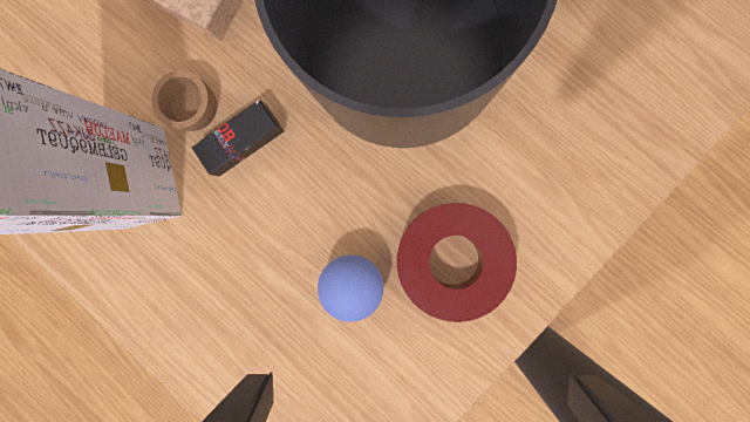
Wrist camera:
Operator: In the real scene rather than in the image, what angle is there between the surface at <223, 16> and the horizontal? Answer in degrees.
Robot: 90
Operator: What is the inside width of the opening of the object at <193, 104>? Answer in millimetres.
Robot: 28
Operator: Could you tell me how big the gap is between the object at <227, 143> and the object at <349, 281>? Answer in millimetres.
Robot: 87
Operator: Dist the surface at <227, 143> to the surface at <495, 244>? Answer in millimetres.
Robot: 174
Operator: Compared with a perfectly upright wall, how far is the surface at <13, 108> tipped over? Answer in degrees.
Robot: 0
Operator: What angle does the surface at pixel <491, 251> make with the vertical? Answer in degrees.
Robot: 90
